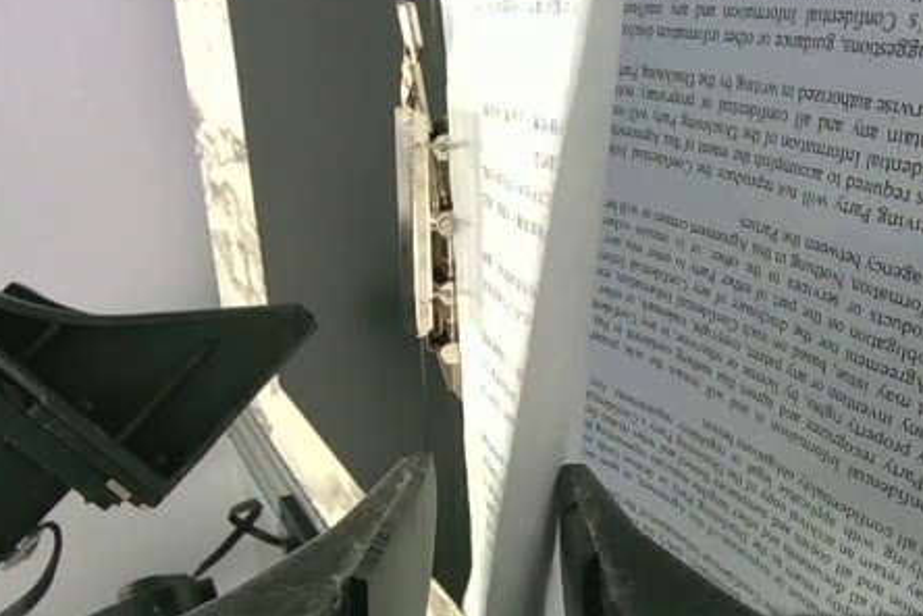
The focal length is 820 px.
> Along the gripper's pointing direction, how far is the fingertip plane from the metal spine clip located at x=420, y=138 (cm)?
about 12.8 cm
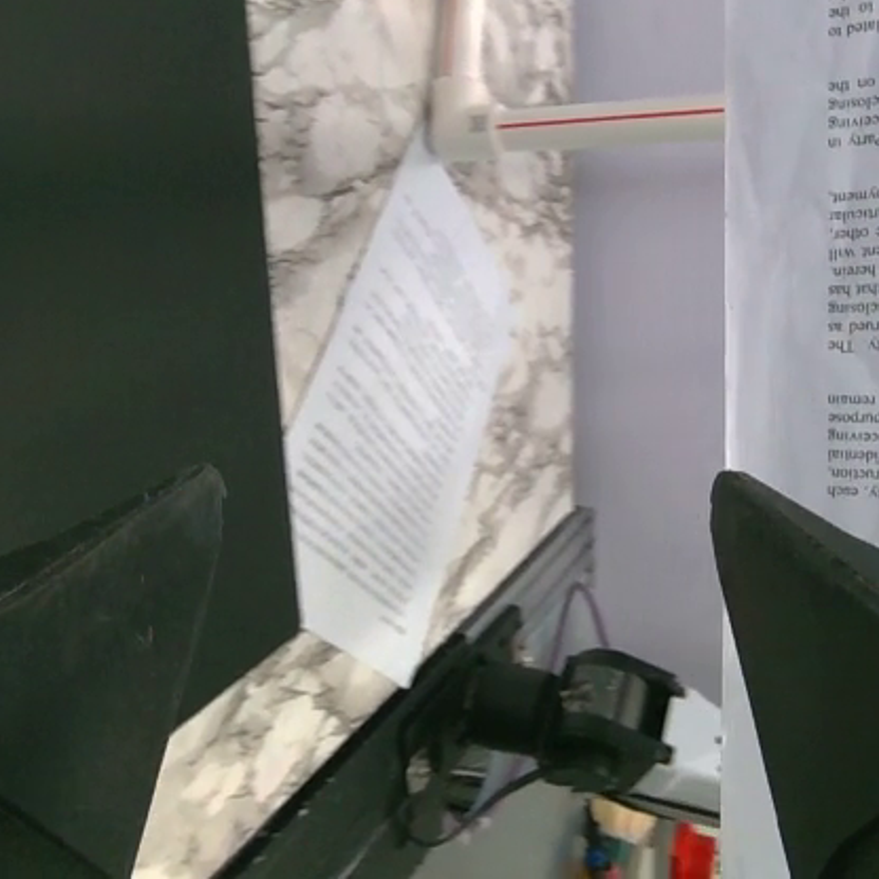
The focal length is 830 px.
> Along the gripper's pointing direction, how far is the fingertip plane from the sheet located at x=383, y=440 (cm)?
about 20.8 cm
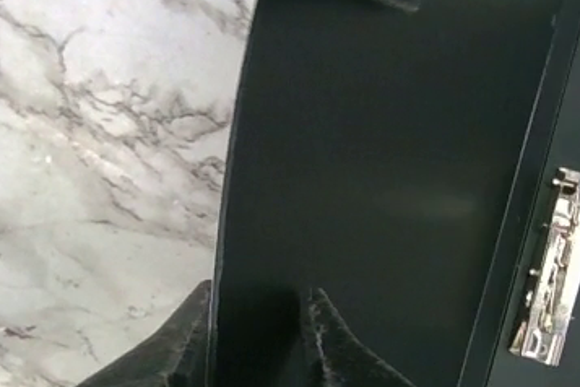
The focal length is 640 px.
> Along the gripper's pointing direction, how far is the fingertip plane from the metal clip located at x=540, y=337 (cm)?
about 9.1 cm
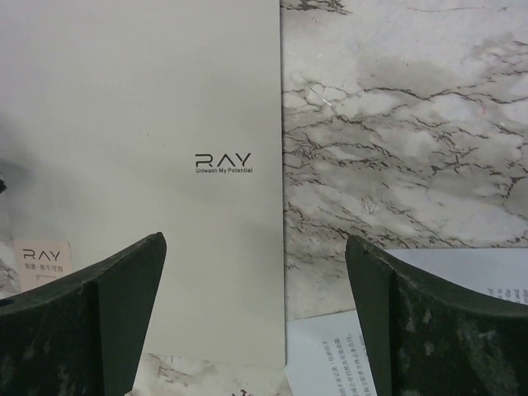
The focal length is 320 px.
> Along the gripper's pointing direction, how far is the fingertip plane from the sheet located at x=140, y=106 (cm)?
about 12.4 cm
